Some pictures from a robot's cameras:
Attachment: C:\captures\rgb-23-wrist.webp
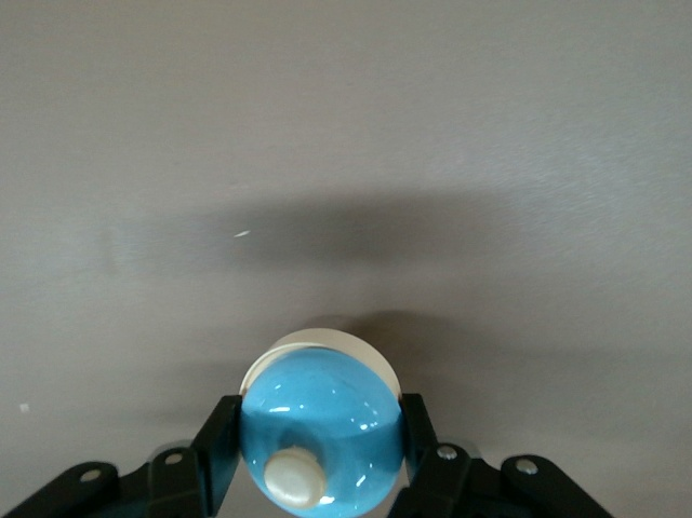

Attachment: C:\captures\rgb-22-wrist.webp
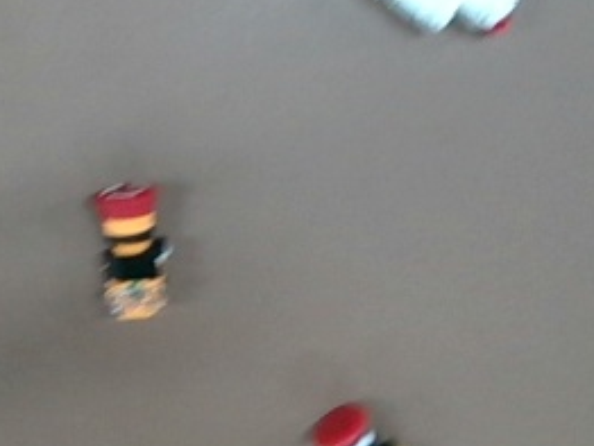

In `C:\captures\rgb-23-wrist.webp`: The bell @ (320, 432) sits 12.8 cm from the camera.
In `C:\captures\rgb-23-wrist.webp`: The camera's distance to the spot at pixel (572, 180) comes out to 15.6 cm.
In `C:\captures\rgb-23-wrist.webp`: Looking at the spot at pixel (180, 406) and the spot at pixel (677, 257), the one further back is the spot at pixel (180, 406).
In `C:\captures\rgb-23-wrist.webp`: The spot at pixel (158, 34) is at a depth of 19.0 cm.
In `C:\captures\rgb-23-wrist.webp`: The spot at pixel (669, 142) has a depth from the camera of 14.7 cm.
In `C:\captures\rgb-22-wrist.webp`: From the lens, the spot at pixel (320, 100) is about 53.1 cm away.
